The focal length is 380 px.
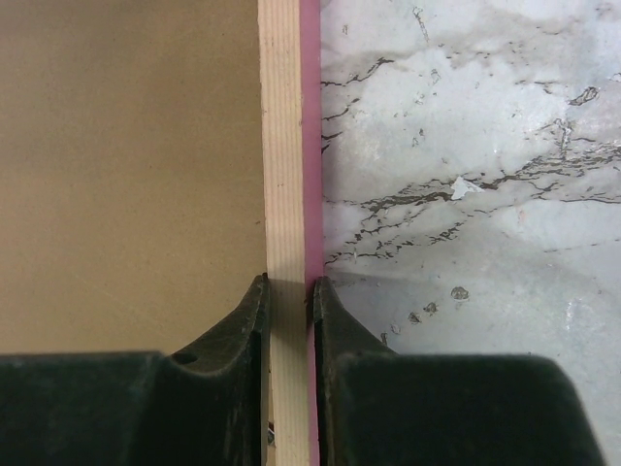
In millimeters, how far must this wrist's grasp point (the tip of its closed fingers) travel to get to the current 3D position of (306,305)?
14

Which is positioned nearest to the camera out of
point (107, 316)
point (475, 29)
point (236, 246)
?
point (475, 29)

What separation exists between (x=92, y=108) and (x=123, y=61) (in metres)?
0.027

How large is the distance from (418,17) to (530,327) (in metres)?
0.112

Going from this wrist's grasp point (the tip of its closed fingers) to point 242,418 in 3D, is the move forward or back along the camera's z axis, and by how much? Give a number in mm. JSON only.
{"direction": "back", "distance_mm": 84}

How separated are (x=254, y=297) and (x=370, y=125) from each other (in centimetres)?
7.3

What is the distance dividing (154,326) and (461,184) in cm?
14.8

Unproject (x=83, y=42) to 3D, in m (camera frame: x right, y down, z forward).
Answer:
(-0.100, -0.084, 0.164)

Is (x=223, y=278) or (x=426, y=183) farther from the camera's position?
(x=223, y=278)

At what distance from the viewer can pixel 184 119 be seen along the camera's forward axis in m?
0.153

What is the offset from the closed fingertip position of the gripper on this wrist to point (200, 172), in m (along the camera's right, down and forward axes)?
(-0.040, -0.045, 0.005)

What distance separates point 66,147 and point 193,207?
76mm

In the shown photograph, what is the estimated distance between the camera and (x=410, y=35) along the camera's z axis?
128 millimetres

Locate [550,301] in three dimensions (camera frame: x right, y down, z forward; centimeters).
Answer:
(8.0, 2.2, 12.7)

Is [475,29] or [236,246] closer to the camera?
[475,29]

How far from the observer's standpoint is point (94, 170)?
175 mm

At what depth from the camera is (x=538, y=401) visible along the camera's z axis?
1.22 inches

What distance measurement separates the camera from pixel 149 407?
0.126 ft

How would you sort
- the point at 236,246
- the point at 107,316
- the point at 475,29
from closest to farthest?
the point at 475,29 → the point at 236,246 → the point at 107,316

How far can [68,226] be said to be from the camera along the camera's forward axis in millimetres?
188

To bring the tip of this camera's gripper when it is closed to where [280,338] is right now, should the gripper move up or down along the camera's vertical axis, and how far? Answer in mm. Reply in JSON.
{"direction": "down", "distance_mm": 19}

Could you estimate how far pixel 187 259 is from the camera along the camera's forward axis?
16.5 centimetres

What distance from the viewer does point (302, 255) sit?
5.28 inches

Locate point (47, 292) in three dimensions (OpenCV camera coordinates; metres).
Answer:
(-0.144, 0.031, 0.203)

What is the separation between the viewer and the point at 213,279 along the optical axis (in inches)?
6.36

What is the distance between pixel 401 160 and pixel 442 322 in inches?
2.43
